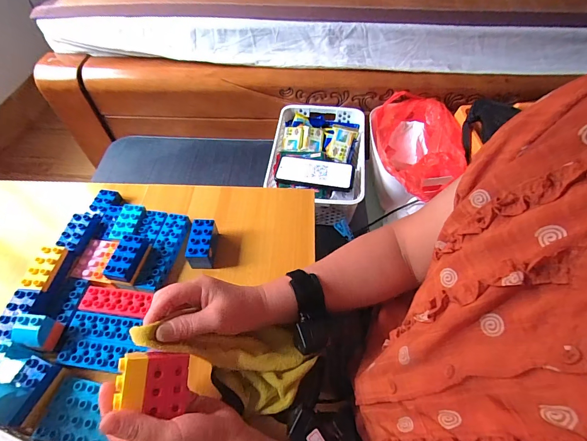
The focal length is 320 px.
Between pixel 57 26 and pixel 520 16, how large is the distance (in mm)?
1121

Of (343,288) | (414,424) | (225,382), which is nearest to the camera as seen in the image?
(414,424)

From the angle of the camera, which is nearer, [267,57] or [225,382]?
[225,382]

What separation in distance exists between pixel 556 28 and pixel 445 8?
0.864 ft

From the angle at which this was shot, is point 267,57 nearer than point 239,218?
No

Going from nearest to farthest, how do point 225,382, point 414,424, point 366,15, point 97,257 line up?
1. point 414,424
2. point 225,382
3. point 97,257
4. point 366,15

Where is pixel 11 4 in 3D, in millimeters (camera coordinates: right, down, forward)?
(-1243, -952, 1417)

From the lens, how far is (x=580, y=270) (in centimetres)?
19.6

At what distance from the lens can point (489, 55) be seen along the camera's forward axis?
78.6 cm

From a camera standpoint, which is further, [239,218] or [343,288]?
[239,218]

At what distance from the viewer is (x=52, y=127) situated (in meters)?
1.486

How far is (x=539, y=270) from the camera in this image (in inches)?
8.51

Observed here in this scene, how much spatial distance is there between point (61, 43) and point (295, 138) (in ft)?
2.105

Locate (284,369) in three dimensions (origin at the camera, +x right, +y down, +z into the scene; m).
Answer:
(-0.010, 0.174, 0.375)

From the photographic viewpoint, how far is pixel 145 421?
0.281 m

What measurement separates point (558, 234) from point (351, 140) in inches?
22.14

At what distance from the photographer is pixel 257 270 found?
0.476 meters

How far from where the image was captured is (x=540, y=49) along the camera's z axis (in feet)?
2.574

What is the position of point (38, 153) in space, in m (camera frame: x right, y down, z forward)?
(-1.073, -0.283, 1.350)

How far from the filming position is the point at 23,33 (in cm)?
152.7

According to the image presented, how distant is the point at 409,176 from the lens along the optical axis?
2.159ft

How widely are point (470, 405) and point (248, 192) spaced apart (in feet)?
1.412

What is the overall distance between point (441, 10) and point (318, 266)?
751mm
